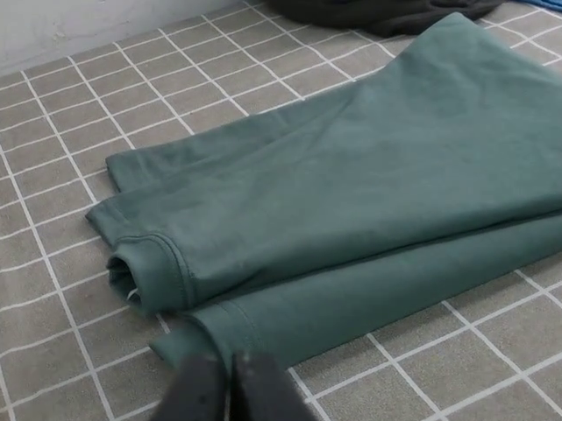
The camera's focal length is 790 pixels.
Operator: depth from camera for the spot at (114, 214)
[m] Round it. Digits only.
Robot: 0.53
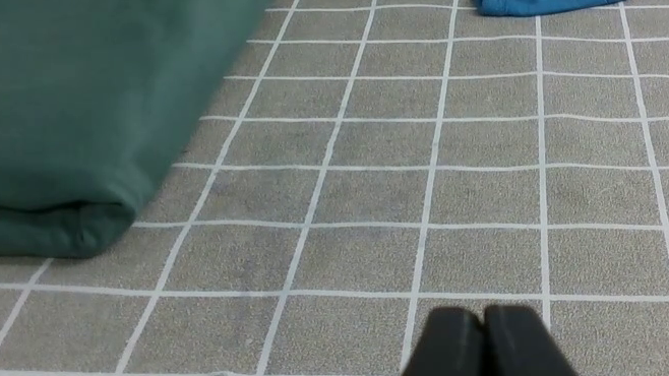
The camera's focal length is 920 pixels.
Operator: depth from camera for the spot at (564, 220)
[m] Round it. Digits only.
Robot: 0.35
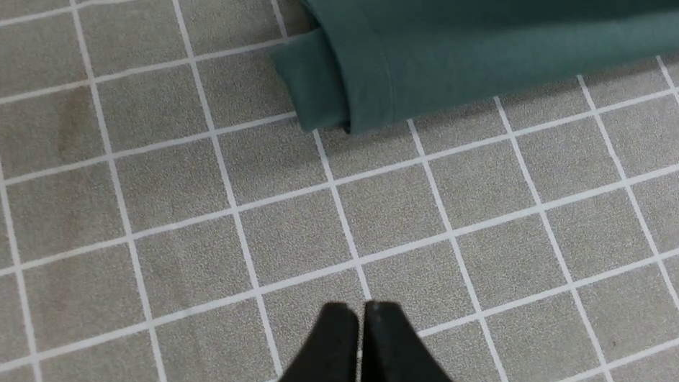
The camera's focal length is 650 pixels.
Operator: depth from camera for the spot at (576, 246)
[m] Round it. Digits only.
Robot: 0.31
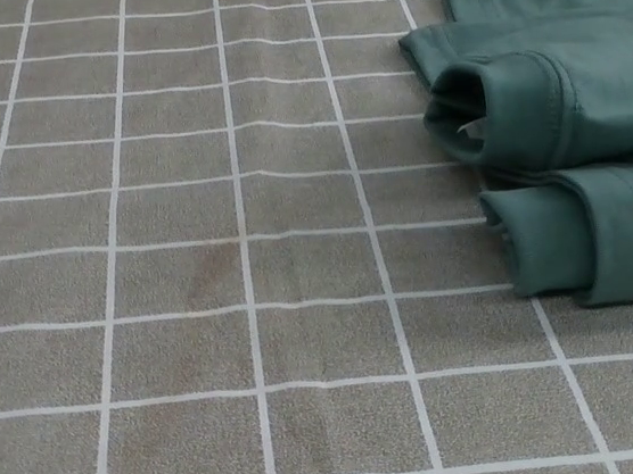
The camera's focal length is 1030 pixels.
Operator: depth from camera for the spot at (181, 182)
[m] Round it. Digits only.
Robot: 0.40
